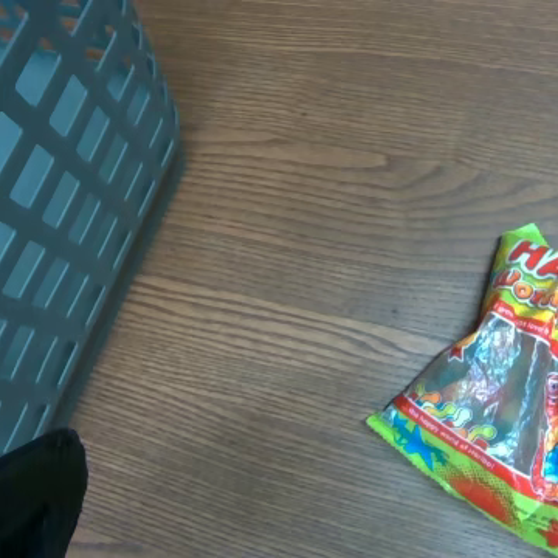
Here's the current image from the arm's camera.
Hand cam up/down from the tool axis for the grey basket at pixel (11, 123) - up
TCP lateral offset to the candy bag at pixel (501, 420) - right: 3 inches
fingertip plane to the candy bag at pixel (501, 420) - 5 inches
sensor-to-grey basket distance - 8 inches
